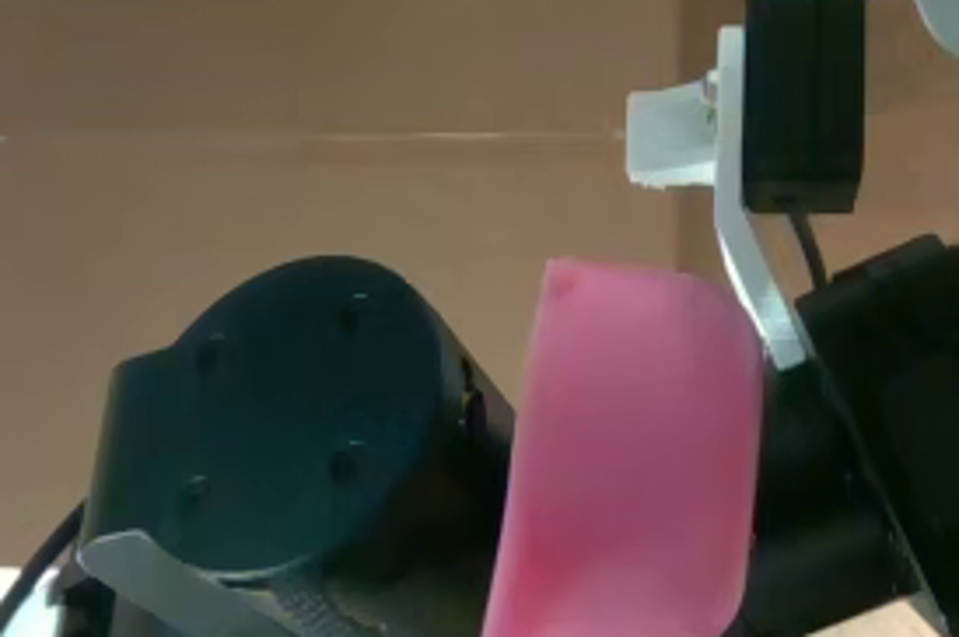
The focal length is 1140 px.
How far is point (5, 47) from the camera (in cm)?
99.3
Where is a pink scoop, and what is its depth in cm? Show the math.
Position in the image: (624, 551)
Edge pixels: (514, 482), (749, 521)
Size in the image = √((749 − 514)² + (521 − 482)²) = 238 px
True size ≈ 2.9 cm
Distance from the camera = focal length × true size ÷ size in the image = 1140 × 2.9 ÷ 238 = 13.9 cm
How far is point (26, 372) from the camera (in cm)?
102.3
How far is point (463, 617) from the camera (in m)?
0.188
